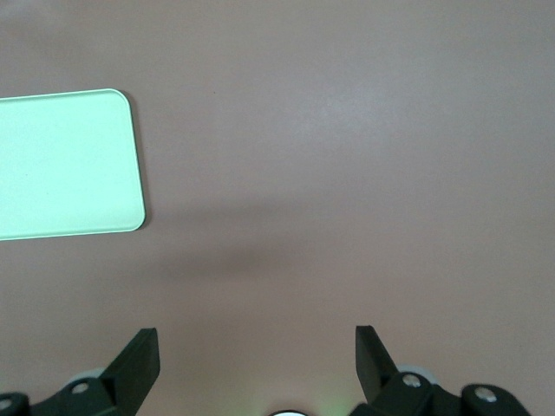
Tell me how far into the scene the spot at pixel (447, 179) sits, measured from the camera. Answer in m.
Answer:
0.613 m
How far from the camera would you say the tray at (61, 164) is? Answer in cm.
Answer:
63.3 cm
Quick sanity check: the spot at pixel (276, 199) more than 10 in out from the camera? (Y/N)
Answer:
Y
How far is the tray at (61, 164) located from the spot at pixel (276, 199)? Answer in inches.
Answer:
16.3 in
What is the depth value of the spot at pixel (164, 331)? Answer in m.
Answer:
0.690 m
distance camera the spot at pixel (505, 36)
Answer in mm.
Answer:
568 mm
